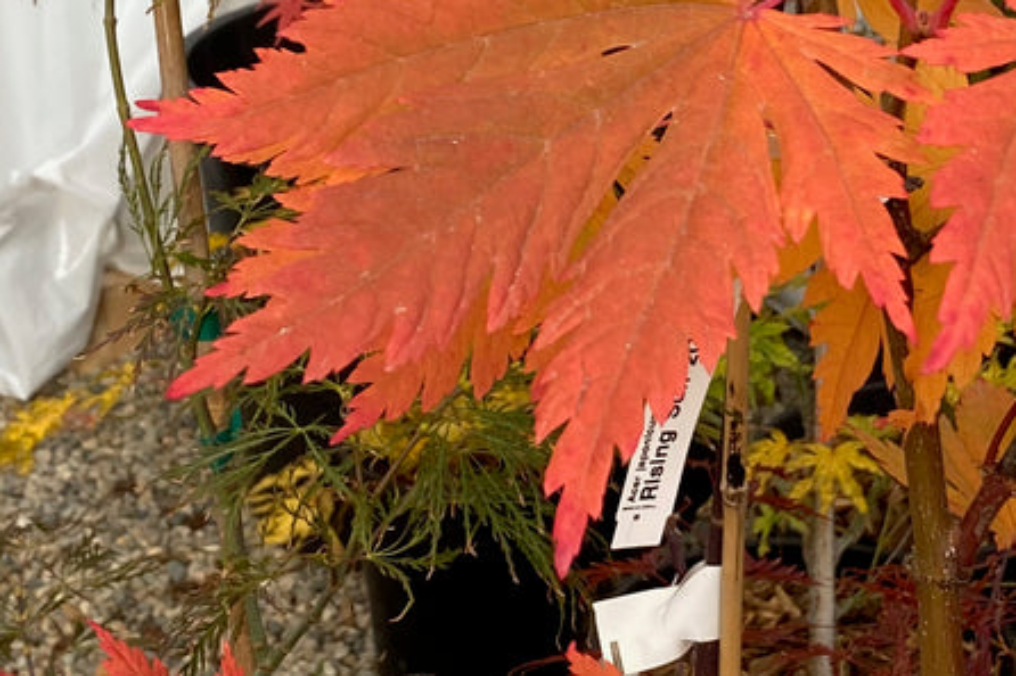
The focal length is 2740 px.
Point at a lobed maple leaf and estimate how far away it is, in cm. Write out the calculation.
Pixel: (552, 149)
Edge pixels: (192, 374), (809, 14)
Span in pixels = √((809 - 192)² + (374 - 14)²) = 714 px
Actual span ≈ 11.3 cm
Depth = focal length · actual span / span in pixels = 2740 · 11.3 / 714 = 43.4 cm
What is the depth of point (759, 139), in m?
0.434
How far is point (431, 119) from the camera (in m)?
0.428
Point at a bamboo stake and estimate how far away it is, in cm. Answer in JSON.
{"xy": [199, 233], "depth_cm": 93.9}
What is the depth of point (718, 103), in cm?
43.8
